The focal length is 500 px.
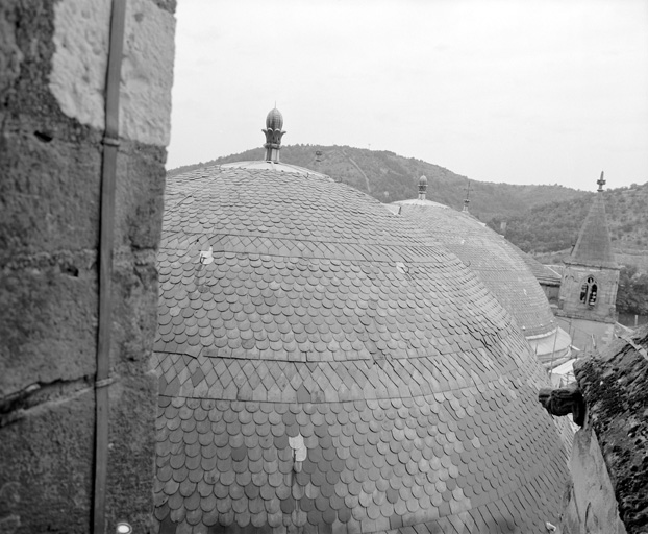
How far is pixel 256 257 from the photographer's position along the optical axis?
260 inches

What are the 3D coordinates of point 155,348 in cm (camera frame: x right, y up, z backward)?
(-195, -95, -576)

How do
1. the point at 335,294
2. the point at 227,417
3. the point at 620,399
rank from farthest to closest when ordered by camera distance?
the point at 335,294
the point at 227,417
the point at 620,399

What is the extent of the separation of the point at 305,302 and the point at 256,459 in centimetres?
197

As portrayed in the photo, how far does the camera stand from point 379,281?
23.1 feet

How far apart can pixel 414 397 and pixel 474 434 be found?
1.04m

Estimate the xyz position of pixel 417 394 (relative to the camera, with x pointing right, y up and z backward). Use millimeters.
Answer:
(1164, -1593, -6215)

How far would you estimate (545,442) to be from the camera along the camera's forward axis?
762cm

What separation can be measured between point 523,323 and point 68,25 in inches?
772

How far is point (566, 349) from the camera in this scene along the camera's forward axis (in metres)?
20.2

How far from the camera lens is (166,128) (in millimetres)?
1878

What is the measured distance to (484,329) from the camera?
7.91 meters

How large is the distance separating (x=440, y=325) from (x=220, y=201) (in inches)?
147

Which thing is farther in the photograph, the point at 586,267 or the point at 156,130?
the point at 586,267

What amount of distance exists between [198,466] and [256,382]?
41.0 inches

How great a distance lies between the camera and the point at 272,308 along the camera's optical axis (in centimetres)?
616

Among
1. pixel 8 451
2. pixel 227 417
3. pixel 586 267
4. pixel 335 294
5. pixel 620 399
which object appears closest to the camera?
pixel 8 451

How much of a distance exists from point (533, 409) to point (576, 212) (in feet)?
181

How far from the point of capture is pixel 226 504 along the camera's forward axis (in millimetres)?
4980

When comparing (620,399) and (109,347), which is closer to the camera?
(109,347)

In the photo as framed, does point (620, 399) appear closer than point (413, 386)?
Yes

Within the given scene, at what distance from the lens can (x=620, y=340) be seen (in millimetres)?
3420

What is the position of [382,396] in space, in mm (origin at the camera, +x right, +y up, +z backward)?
(705, -1553, -5961)
